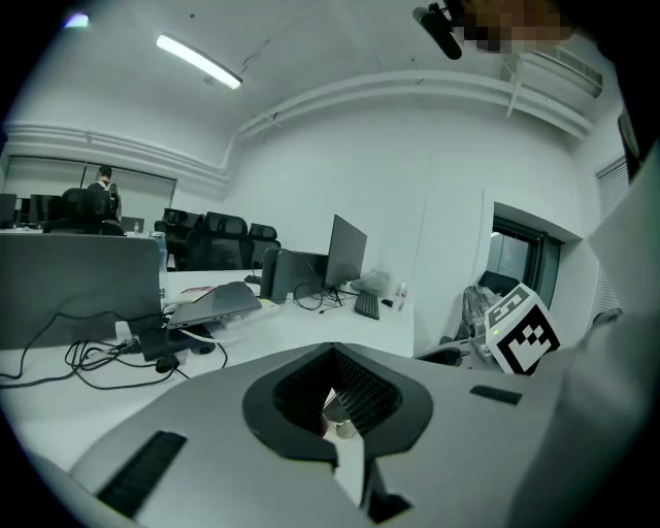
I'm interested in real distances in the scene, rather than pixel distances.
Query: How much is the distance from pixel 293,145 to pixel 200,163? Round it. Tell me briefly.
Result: About 1.6 m apart.
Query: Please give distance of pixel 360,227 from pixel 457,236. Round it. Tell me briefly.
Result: About 0.9 m.
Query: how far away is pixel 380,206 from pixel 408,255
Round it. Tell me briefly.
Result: Just about 0.5 m.
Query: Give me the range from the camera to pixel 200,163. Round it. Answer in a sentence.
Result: Pixel 200,163 sits about 1.8 m away.
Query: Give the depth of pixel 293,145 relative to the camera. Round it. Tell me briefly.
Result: Estimated at 1.9 m.
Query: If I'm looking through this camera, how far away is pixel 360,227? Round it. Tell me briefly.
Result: Approximately 1.5 m.
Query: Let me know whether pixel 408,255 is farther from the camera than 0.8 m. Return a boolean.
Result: True
